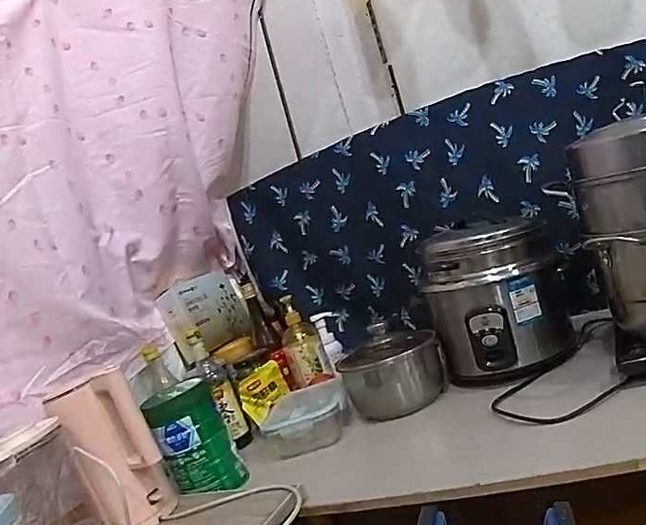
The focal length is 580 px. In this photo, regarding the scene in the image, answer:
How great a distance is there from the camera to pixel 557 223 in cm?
109.5

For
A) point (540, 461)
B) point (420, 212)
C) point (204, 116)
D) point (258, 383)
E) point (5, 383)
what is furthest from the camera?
point (204, 116)

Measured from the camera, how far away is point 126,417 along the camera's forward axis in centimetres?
78.4

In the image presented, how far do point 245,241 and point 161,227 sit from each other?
265 millimetres

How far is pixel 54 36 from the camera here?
109.1 centimetres

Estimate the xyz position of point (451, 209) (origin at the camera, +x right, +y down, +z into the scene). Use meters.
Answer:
(0.263, -0.114, 1.196)

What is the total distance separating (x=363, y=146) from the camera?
1.26 meters

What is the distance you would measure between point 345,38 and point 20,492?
116.1 centimetres

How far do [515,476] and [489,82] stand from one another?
2.632ft

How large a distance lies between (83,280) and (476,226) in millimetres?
724

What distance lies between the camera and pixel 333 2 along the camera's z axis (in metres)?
1.35

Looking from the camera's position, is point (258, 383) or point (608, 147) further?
point (258, 383)

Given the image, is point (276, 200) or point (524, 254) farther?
point (276, 200)

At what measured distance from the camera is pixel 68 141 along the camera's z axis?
108.9 cm

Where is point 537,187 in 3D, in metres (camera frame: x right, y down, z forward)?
(0.416, -0.159, 1.098)

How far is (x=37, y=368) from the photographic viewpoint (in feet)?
2.94

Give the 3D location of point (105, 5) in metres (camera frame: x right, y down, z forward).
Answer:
(-0.520, -0.583, 1.150)

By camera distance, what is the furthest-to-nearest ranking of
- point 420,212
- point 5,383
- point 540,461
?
point 420,212 > point 5,383 > point 540,461

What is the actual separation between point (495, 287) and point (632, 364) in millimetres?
255

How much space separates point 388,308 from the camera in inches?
52.83

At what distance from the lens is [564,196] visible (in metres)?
1.08

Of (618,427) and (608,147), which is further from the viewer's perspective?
(608,147)

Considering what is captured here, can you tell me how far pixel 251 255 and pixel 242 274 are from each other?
59 millimetres
